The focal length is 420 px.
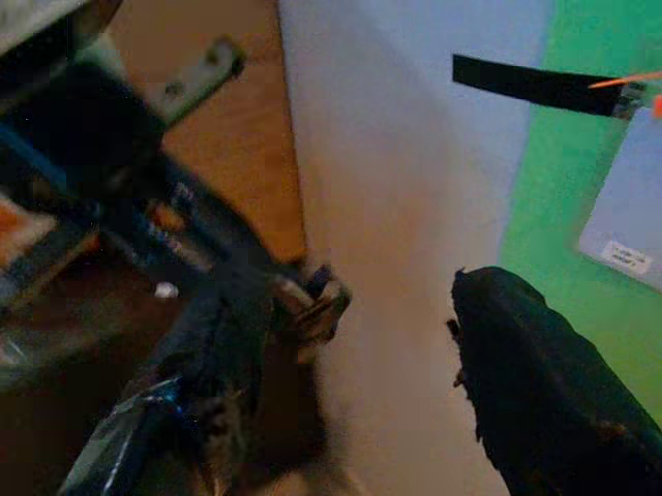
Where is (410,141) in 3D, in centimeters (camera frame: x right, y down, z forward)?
(6.8, -8.4, 35.0)

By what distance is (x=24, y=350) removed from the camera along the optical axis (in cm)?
51.7

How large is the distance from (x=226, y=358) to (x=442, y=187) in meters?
0.295

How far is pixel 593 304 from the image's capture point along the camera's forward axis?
0.816 feet

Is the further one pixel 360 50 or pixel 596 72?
pixel 360 50

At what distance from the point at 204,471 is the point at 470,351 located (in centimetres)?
5.6

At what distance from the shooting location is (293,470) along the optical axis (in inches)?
33.77

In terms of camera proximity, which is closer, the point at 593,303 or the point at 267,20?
the point at 593,303

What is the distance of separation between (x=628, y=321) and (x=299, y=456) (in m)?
0.766

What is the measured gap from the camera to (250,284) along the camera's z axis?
88mm

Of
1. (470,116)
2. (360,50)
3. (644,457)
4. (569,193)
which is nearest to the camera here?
(644,457)

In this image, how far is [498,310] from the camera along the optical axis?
0.079 metres

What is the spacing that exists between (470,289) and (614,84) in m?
0.175

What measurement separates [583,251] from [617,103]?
8.2cm

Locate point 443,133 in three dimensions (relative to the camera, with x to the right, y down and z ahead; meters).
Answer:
(0.086, -0.081, 0.314)

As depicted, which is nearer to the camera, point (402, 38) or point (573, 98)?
point (573, 98)

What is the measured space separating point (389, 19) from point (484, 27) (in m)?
0.094

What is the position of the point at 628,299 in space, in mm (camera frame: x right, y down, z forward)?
(166, 32, 229)

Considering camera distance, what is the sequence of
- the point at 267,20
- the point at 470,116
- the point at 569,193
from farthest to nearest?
1. the point at 267,20
2. the point at 470,116
3. the point at 569,193

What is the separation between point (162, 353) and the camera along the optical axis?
65 mm

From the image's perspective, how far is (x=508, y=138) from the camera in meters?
0.264

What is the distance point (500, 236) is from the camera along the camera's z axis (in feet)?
0.978

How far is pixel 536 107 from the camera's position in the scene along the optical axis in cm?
24.0
